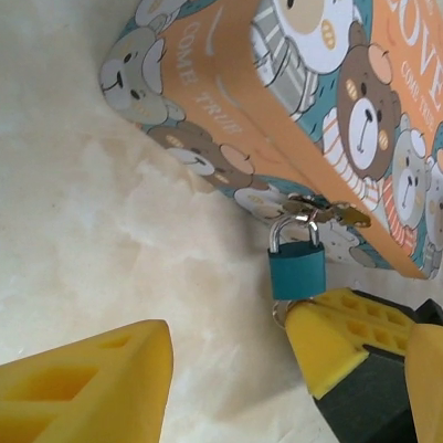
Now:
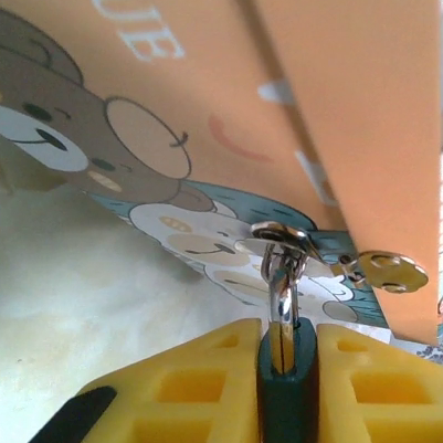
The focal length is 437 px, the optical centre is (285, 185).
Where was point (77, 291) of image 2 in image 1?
[223, 252]
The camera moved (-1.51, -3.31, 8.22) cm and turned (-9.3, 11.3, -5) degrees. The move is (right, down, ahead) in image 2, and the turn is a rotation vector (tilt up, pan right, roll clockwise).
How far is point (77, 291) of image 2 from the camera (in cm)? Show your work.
Match in image 1: (223, 252)
Lens distortion: small
Without the rotation = (223, 252) rotated by (9.3, -11.3, 5) degrees = (130, 172)
Parallax in y = 172 − 291 = -119 px
Pixels from centre = 172 − 185 = -13 px
Depth = (focal length × move down − pixels from centre × move ahead) / parallax = (437 × (-3.31) − (-13) × 8.22) / (-119) = (-1446.47 − (-106.86)) / (-119) = -1339.61 / (-119) = 11.3 cm
